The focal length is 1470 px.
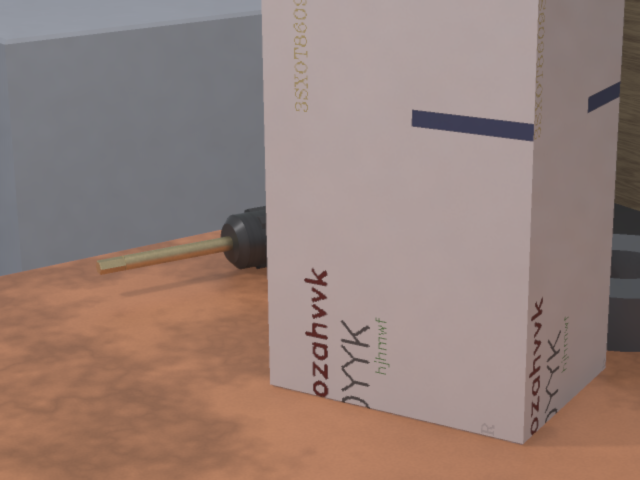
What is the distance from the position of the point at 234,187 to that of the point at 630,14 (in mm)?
2345

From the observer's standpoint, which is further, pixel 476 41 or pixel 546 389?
pixel 546 389

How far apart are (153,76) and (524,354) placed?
112.9 cm

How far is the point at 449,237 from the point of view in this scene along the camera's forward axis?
1.365 feet

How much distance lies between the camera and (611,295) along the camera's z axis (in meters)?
0.49

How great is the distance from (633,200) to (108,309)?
340.0 centimetres

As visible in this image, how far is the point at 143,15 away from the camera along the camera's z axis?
1534 millimetres

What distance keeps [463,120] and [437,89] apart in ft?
0.04

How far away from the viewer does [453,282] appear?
0.42m

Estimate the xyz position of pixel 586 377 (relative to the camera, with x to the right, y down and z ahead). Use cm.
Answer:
(8.4, 4.3, 46.0)

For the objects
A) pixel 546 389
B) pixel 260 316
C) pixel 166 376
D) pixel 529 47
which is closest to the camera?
pixel 529 47

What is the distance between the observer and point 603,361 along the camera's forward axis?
0.47 m

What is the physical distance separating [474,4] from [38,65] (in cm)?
108.3

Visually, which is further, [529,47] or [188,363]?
[188,363]

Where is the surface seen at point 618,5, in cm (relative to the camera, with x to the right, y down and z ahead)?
(8.8, -7.0, 43.5)

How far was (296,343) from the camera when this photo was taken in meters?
0.46

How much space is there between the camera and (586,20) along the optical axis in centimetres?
41.4

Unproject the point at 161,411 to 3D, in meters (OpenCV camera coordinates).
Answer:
(-0.048, 0.052, 0.448)

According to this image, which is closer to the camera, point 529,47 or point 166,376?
point 529,47

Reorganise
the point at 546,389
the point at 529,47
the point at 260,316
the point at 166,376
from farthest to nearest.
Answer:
the point at 260,316 > the point at 166,376 > the point at 546,389 > the point at 529,47

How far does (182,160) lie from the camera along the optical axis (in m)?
1.54

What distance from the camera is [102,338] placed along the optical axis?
506mm

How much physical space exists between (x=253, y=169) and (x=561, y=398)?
117.4 centimetres
